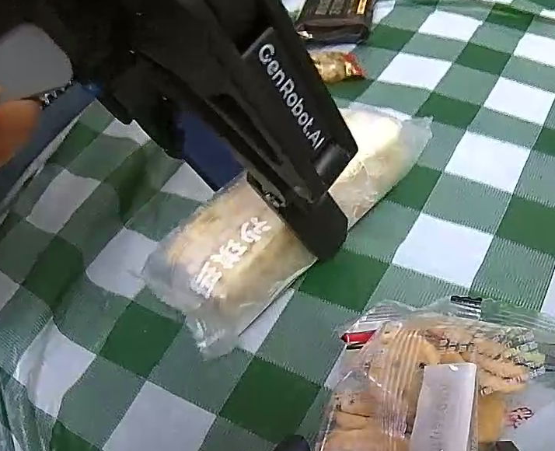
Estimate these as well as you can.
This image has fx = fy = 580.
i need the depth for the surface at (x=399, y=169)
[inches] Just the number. 10
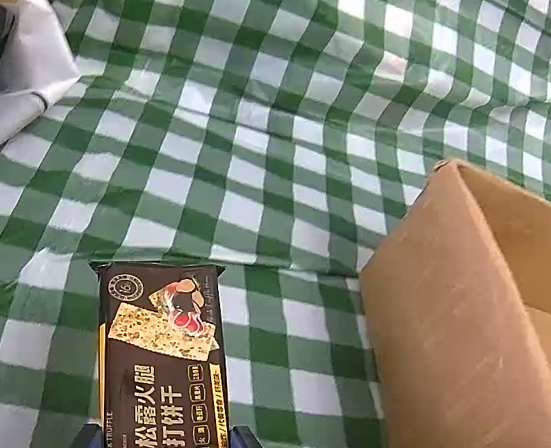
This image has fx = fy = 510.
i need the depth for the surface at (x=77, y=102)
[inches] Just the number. 17
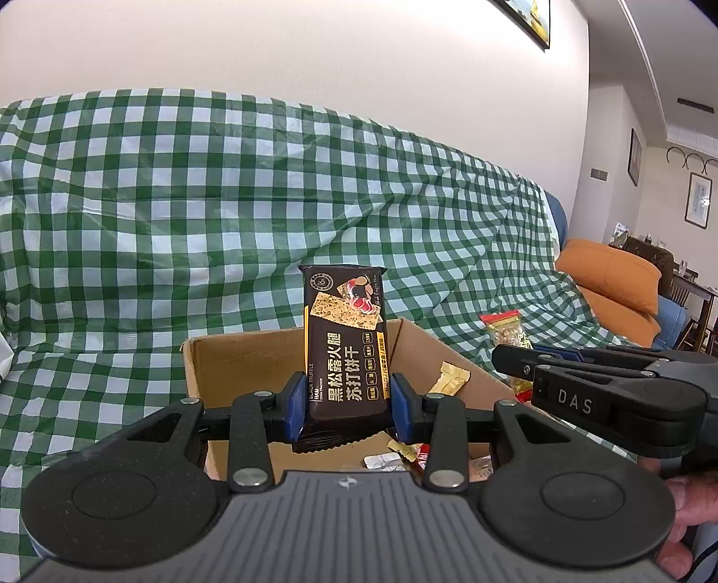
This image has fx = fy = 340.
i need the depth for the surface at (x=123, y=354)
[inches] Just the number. 17
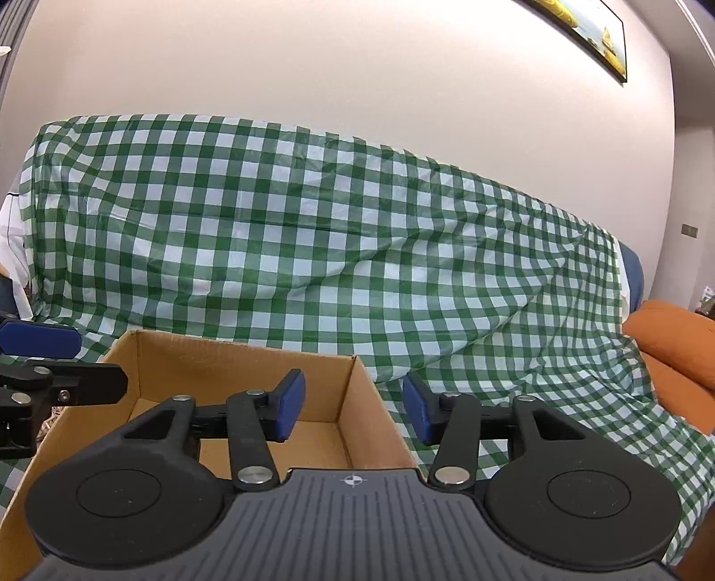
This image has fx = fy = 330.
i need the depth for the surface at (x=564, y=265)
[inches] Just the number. 32
